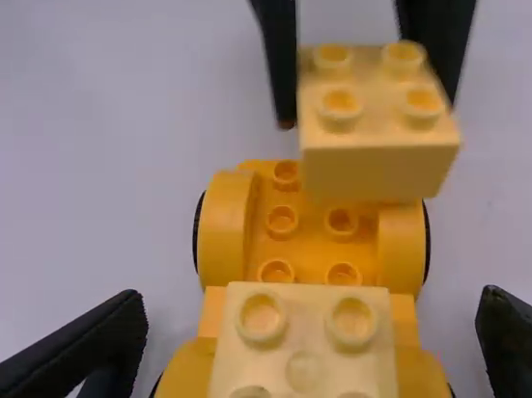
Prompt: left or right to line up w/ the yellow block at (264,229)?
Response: left

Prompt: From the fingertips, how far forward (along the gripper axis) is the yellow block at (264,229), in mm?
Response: 13

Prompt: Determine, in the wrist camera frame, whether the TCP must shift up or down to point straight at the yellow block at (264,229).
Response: up

